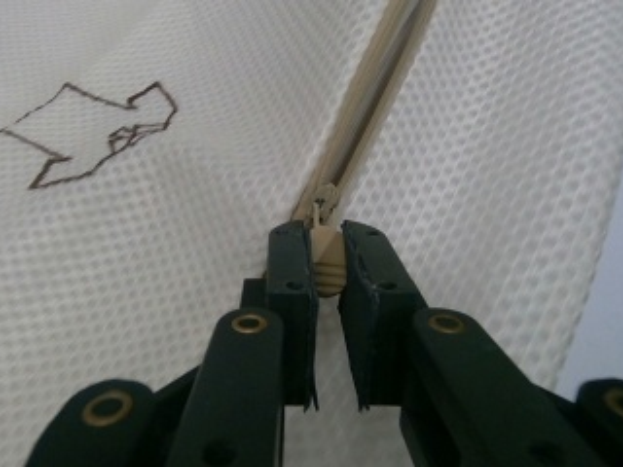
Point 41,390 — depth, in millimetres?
Approx. 106mm
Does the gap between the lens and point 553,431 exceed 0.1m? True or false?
False
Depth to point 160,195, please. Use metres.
Approx. 0.138m
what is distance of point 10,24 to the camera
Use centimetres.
Approx. 18.7cm
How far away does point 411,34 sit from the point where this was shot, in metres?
Approx. 0.134m
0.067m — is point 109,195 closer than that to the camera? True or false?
False
